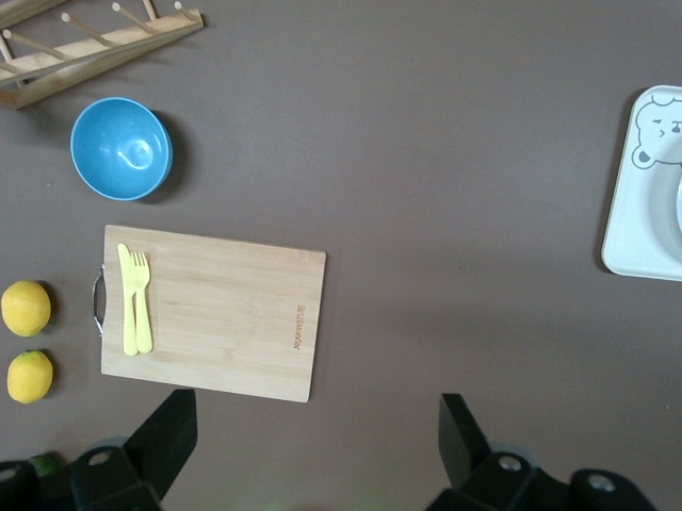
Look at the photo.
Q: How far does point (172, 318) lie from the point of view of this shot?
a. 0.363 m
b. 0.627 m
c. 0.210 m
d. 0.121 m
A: b
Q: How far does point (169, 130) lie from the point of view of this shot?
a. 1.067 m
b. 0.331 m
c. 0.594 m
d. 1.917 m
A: c
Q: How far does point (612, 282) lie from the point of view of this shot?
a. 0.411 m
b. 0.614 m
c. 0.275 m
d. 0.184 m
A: b
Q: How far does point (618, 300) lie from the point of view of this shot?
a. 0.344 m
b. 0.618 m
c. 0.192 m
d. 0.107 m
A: b
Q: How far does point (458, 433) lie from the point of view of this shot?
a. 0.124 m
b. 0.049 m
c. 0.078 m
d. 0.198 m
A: a
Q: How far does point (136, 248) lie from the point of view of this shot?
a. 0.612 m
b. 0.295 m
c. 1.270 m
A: a
